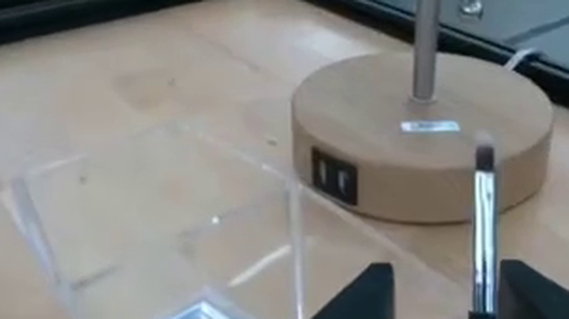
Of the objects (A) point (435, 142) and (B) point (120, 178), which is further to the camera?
(B) point (120, 178)

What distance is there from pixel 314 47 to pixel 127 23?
0.538 ft

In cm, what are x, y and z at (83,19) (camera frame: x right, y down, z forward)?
(-15.9, -11.2, 52.3)

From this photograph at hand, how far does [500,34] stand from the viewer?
8.885 ft

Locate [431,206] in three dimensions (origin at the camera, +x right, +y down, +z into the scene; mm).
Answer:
(68, 22, 272)

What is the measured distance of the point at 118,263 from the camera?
273mm

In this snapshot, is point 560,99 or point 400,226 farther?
point 560,99

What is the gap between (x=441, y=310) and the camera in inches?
9.18

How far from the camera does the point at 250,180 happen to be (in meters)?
0.322

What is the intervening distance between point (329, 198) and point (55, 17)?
1.055 feet

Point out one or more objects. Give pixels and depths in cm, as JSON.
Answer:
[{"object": "tray", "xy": [209, 265], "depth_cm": 26.8}]

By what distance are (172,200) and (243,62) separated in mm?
169

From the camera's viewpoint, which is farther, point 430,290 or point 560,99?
point 560,99

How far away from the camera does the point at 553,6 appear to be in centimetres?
299.8

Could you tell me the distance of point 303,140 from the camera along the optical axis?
301mm

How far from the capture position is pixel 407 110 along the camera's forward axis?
307 millimetres

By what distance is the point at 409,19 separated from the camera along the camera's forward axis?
0.463 meters

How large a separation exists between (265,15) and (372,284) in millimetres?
467
